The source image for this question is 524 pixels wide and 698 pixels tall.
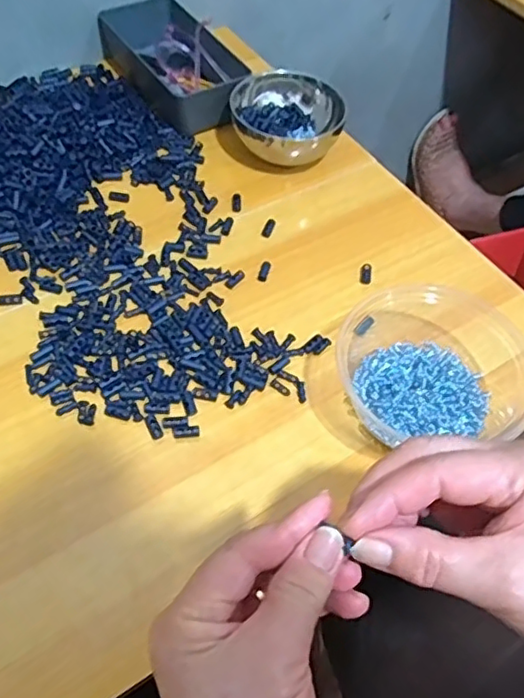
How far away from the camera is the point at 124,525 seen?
39.4 cm

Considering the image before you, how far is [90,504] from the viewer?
400mm

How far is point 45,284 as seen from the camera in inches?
19.98

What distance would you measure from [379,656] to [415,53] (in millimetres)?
902

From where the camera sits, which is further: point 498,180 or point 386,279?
point 498,180

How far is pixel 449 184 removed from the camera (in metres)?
1.18

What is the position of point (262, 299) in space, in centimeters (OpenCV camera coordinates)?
(0.0, -4.1, 51.3)

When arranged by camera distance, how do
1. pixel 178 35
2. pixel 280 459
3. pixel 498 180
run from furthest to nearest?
pixel 498 180, pixel 178 35, pixel 280 459

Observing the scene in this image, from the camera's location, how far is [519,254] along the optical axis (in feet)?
3.40

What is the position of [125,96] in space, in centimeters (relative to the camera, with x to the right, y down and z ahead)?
(-14.5, -26.7, 65.2)

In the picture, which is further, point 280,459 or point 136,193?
point 136,193

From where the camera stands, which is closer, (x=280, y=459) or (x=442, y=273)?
(x=280, y=459)

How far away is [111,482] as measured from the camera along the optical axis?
41.1 centimetres

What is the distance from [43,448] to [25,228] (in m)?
0.21

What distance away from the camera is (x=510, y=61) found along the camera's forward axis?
4.110 feet

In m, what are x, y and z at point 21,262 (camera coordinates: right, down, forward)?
(-0.204, -0.073, 0.520)

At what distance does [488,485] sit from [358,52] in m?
0.83

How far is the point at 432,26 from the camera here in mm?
970

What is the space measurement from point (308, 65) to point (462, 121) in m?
0.66

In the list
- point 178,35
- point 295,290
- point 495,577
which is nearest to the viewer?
point 495,577

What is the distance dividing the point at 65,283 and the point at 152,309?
7.8 centimetres

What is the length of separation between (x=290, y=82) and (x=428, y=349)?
0.30m

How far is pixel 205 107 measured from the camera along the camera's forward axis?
613mm
